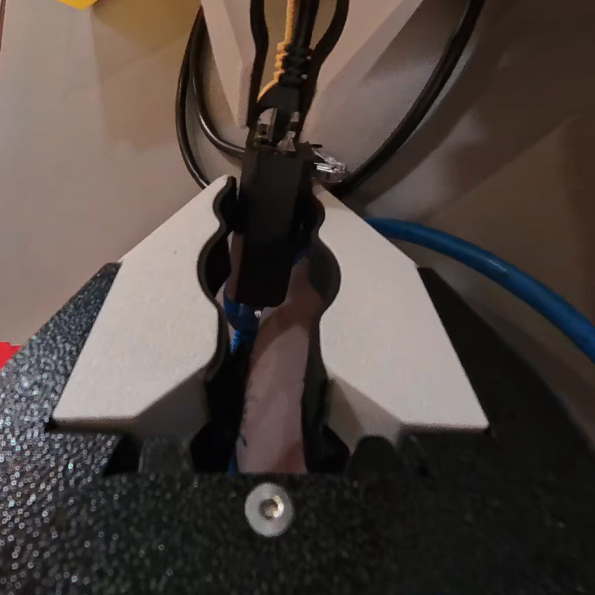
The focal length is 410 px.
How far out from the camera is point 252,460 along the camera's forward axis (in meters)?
0.201

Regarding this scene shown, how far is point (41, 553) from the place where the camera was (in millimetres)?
49

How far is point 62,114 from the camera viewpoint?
324mm

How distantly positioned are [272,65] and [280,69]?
9.9 centimetres

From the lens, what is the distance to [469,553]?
5.4 centimetres

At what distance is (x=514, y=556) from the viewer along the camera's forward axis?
5.4cm

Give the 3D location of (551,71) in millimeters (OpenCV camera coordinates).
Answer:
(79, -72, 125)

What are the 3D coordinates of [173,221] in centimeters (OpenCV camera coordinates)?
(-3.4, -2.1, 10.5)

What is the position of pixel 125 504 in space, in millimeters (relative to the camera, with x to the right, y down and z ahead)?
(-22, 24, 54)

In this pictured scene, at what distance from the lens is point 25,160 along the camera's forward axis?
0.368 m

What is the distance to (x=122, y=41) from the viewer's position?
0.268m

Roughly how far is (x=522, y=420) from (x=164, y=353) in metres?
0.059

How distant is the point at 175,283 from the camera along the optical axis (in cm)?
8.8

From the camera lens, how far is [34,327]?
34.0 cm

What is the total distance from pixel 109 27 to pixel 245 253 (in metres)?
0.284
